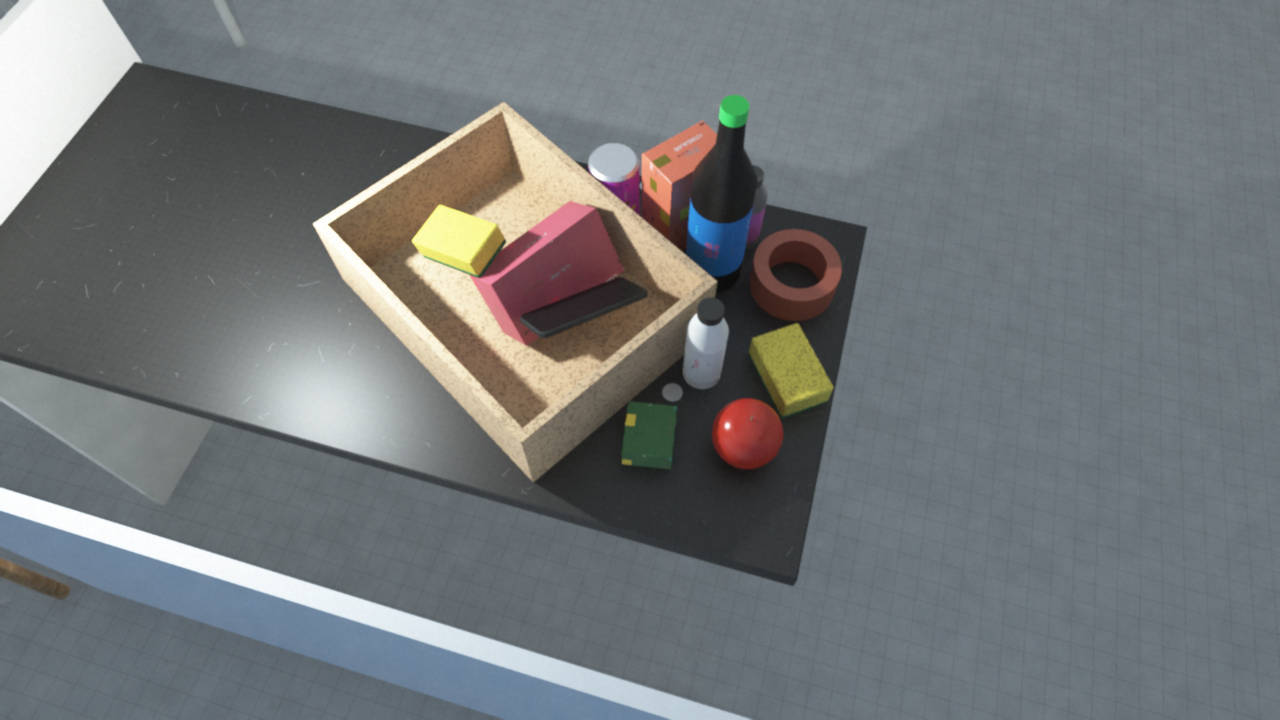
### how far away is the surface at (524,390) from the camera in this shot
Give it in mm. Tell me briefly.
Maybe 1052 millimeters.

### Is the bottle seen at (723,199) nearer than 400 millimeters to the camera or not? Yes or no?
no

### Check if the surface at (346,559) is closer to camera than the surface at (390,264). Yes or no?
no

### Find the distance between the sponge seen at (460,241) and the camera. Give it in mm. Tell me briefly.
Somewhere near 1004 millimeters.

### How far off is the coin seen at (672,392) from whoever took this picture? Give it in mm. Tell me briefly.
Close to 1052 millimeters.

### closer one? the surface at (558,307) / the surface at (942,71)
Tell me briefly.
The surface at (558,307), it seems.

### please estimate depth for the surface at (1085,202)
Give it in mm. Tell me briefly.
2058 millimeters from the camera.

